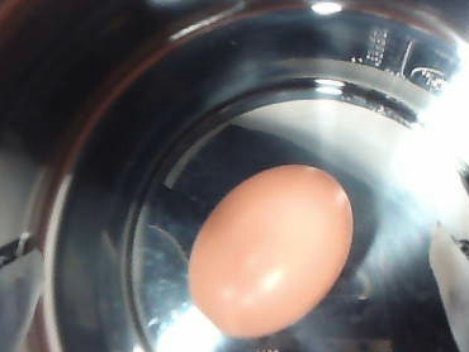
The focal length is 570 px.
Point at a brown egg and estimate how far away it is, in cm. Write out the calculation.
Position in the image: (273, 246)
Opposite edges: (206, 314), (338, 183)
Size in pixels = sqrt((338 - 206)**2 + (314 - 183)**2) = 186 px
Actual size ~ 5.5 cm
Distance = focal length * actual size / size in pixels = 570 * 5.5 / 186 = 16.9 cm
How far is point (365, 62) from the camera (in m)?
0.211
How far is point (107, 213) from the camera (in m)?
0.208
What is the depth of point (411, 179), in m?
0.224
